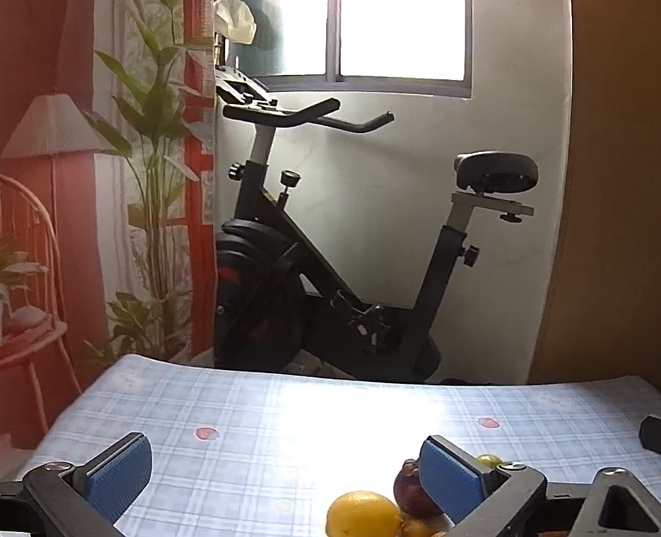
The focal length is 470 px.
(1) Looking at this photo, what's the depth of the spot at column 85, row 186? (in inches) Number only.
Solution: 31.2
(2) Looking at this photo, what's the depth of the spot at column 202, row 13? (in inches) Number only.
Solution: 38.1
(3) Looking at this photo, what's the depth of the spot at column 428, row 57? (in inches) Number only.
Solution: 58.0
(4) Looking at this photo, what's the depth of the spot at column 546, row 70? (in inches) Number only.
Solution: 47.6
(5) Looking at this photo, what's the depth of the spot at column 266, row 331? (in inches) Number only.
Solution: 52.3
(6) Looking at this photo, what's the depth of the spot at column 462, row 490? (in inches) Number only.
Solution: 4.2
